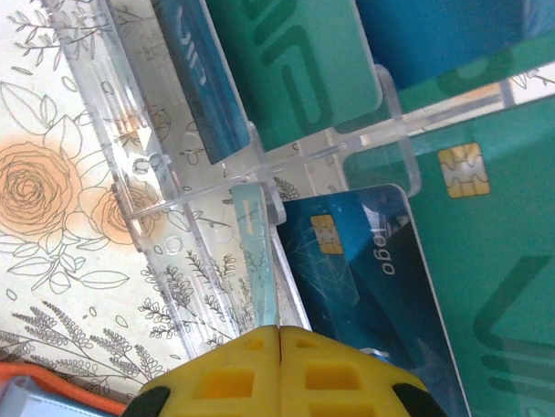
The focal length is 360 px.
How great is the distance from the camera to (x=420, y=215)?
0.078 meters

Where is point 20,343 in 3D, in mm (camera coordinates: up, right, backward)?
(-60, -114, -155)

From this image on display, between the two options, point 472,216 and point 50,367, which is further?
point 50,367

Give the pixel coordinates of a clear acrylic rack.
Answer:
(153, 171)

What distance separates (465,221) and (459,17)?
0.039 metres

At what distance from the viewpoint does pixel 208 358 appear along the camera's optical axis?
0.073 metres

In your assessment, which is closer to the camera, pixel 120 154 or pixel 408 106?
pixel 408 106

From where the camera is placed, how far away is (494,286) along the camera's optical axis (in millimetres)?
75

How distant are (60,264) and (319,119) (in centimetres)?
13.5

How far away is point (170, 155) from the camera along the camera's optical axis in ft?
0.502

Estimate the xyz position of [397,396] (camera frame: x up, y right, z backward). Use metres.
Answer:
(-0.031, 0.020, -0.060)

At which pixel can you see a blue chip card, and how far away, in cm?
[373, 271], 9.1 cm

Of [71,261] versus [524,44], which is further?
[71,261]

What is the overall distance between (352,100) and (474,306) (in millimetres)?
52

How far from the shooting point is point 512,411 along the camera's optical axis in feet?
0.265

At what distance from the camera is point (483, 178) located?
69 mm

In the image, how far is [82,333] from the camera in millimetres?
158

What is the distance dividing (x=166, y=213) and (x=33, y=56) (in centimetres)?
8.4

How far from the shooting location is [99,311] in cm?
15.8

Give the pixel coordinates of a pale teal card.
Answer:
(258, 254)
